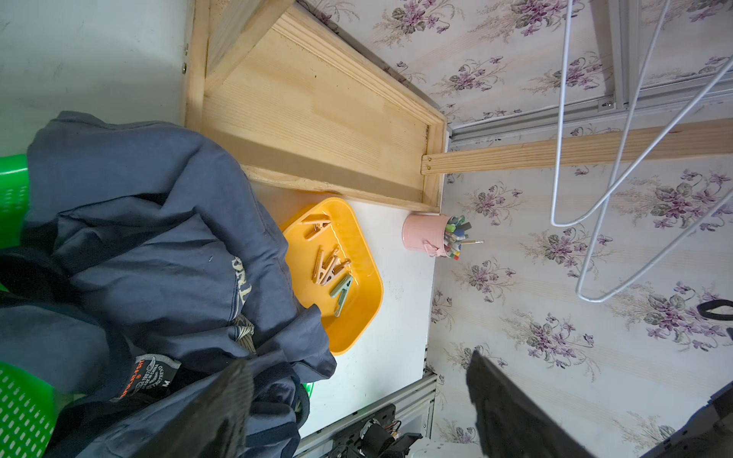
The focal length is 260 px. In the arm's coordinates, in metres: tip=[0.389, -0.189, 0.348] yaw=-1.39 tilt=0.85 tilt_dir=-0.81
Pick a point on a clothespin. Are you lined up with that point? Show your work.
Clothespin: pixel (342, 288)
Spot straight below the gripper: (206, 272)
Gap right in the picture ≈ 0.254 m
Gap up in the picture ≈ -0.082 m
Picture right, in the arm's axes = (cos(yaw), sin(yaw)) = (cos(-1.39), sin(-1.39)) = (0.180, -0.984)
Picture up, in the arm's axes = (-sin(yaw), cos(yaw)) = (0.984, 0.180)
Move = gap right × picture right + gap up × picture up = 0.254 × (0.180, -0.984) + (-0.082) × (0.984, 0.180) = (-0.035, -0.265) m
Goal = tip + move = (0.389, -0.189) + (-0.035, -0.265) = (0.354, -0.454) m
Length of the move = √((-0.035)² + (-0.265)²) = 0.267 m
Lined up (within 0.02 m)? 0.267 ≥ 0.02, so no
